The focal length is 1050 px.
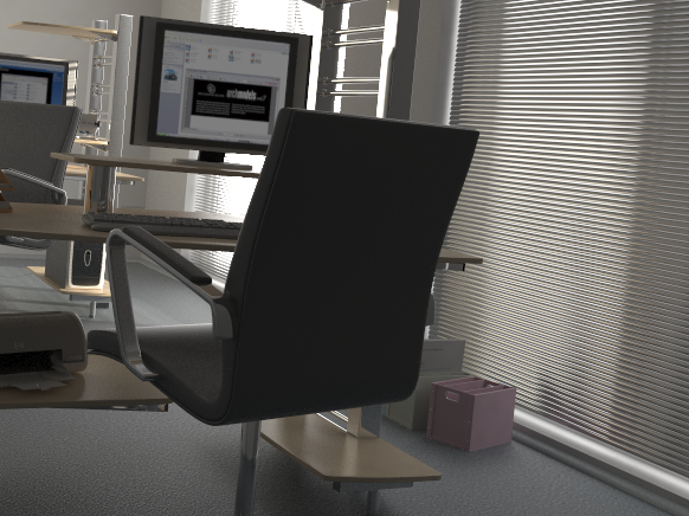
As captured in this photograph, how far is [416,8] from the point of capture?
9.87 feet

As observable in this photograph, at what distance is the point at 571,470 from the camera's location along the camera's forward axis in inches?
138

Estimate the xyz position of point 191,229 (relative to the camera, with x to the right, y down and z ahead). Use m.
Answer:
(-0.38, -0.07, 2.58)

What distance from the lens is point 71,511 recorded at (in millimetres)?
2673

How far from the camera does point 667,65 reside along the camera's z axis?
3348 millimetres

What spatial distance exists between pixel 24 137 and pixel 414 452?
6.93ft

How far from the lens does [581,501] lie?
321cm

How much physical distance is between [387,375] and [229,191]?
4.64 meters

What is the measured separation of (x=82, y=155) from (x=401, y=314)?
128 centimetres

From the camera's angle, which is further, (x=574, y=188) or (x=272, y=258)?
(x=574, y=188)

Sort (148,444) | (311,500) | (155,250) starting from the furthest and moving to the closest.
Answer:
(148,444) > (311,500) > (155,250)

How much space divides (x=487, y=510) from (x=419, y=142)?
1.42m

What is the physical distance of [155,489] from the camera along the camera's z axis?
290 centimetres

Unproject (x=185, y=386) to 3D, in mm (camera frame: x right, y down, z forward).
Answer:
(-306, 246, 2019)

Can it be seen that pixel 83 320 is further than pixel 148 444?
Yes

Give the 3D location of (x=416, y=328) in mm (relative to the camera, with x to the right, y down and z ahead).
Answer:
(147, 144, 2191)

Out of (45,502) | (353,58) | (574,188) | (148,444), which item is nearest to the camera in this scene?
(45,502)

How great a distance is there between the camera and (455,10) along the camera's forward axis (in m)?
4.34

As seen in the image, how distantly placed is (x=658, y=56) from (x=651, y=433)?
119cm

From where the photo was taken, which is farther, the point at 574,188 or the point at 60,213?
the point at 574,188

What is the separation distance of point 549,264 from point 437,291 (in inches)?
27.7

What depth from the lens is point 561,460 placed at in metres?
3.59

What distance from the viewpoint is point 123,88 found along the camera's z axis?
5446mm
